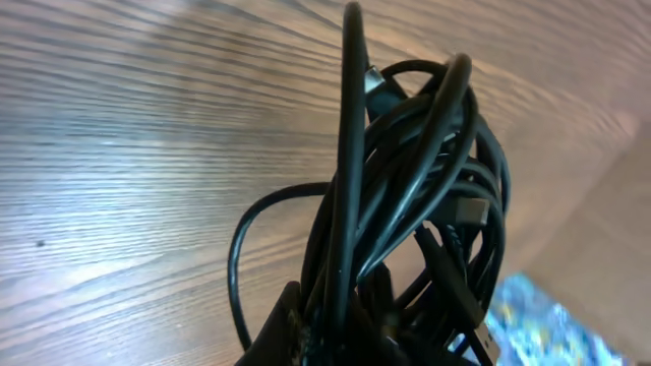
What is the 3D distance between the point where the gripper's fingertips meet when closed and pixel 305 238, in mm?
184

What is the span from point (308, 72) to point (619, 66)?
0.465 m

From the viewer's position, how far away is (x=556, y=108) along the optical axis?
0.397 meters

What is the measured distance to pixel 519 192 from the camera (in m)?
0.494

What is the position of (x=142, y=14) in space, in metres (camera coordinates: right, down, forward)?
(-0.076, -0.069, 0.135)

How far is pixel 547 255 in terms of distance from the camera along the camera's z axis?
828 millimetres

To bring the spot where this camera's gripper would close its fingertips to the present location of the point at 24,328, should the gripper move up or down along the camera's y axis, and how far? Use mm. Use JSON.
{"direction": "down", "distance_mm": 50}

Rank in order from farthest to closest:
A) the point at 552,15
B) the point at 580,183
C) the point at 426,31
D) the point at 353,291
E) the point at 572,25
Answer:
the point at 580,183, the point at 572,25, the point at 552,15, the point at 426,31, the point at 353,291

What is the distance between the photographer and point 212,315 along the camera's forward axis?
0.273m

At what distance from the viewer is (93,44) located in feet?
0.431

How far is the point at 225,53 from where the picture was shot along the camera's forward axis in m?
0.161

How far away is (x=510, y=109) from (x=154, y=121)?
1.080 feet

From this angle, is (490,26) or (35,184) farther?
(490,26)

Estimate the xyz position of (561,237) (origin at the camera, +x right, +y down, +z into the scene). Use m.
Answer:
(0.576, 0.132, 0.801)

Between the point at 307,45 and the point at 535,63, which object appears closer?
the point at 307,45

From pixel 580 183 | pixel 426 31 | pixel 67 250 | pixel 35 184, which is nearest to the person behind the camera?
pixel 35 184

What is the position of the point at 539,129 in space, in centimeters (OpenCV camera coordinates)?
(26.2, -6.7, 40.4)

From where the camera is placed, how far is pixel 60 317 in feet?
0.644

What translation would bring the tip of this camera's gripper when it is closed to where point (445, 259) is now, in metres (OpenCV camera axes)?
(0.045, -0.005, 0.029)

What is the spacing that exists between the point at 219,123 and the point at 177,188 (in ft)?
0.150

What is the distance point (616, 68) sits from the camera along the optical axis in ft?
1.389

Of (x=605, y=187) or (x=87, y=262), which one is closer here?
(x=87, y=262)

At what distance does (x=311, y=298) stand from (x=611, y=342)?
0.989m

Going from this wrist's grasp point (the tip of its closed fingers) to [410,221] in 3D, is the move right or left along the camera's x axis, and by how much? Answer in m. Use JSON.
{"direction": "right", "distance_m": 0.022}

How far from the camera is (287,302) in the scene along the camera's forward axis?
79 mm

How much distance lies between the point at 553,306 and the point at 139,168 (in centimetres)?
99.5

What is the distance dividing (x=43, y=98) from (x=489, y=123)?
345 mm
